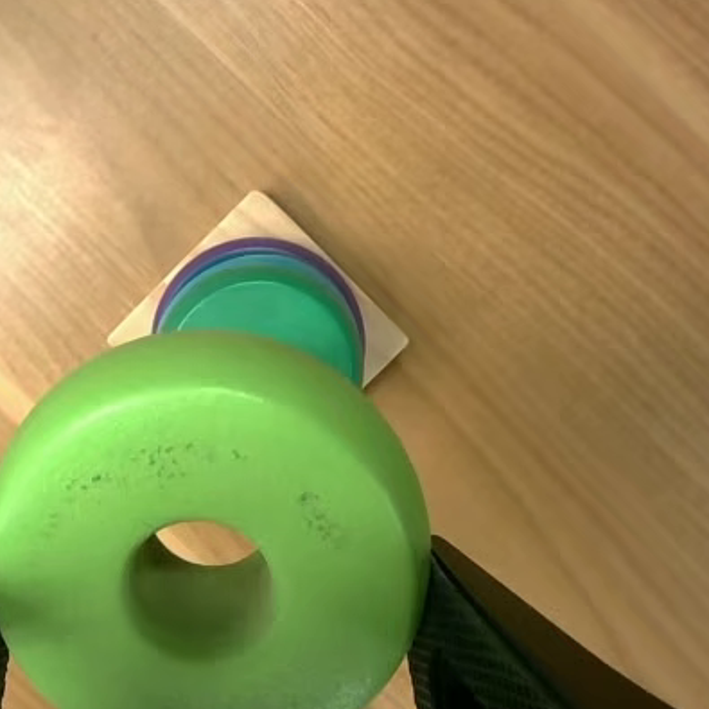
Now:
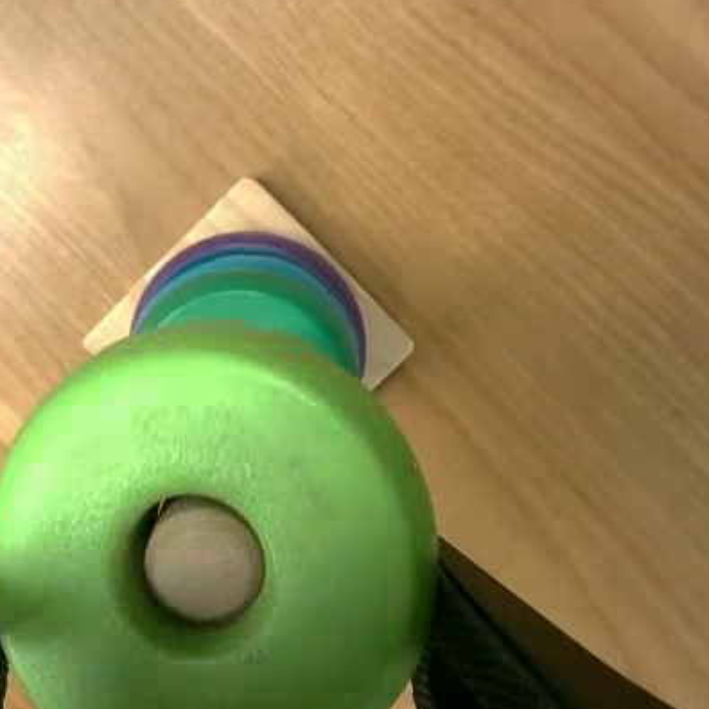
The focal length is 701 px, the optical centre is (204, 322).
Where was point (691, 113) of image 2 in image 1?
[650, 135]
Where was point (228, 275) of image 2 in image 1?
[241, 265]
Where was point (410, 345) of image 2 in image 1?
[404, 340]
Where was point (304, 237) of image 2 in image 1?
[307, 242]
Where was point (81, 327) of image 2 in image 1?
[103, 327]
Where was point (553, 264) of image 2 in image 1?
[531, 270]
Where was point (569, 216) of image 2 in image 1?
[544, 226]
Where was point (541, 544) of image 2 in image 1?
[526, 530]
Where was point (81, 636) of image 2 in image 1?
moved
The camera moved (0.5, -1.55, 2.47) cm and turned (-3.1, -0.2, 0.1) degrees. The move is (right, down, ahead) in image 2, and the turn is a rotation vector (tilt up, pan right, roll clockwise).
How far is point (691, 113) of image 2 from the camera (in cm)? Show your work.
Match in image 1: (650, 135)
Lens distortion: too large to triangulate
Depth by eye ≈ 24.2 cm
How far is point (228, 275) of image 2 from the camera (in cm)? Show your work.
Match in image 1: (241, 265)
Lens distortion: small
With the camera's turn undone = (241, 265) rotated by (3.1, 0.2, -0.1) degrees = (244, 227)
Parallax in y = 227 − 275 = -48 px
Pixels from centre = 227 − 322 = -95 px
Depth = (focal length × move down − pixels from centre × move ahead) / parallax = (701 × (-1.55) − (-95) × 2.47) / (-48) = (-1086.55 − (-234.65)) / (-48) = -851.9 / (-48) = 17.7 cm
